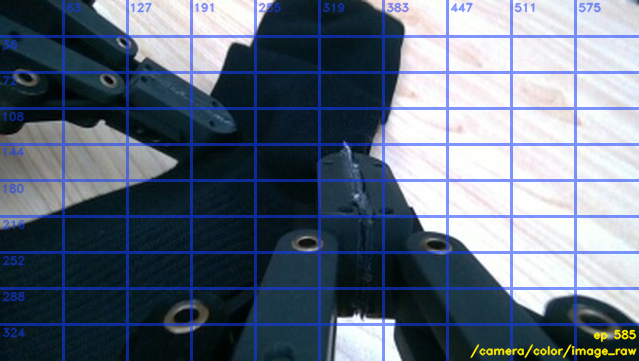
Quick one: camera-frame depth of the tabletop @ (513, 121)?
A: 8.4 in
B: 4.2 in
A
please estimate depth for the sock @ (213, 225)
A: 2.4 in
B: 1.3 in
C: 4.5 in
C
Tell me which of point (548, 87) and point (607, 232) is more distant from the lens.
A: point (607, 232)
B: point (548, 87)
B
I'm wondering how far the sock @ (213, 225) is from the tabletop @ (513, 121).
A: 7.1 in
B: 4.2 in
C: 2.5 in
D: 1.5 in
A
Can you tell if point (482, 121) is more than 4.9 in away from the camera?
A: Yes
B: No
A
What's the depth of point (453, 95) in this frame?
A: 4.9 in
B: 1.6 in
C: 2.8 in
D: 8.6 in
D
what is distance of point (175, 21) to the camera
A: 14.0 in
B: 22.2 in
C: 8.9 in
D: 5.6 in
C
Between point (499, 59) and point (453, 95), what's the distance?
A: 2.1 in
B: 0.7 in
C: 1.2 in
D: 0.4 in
A
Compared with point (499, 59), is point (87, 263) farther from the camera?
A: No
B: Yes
A
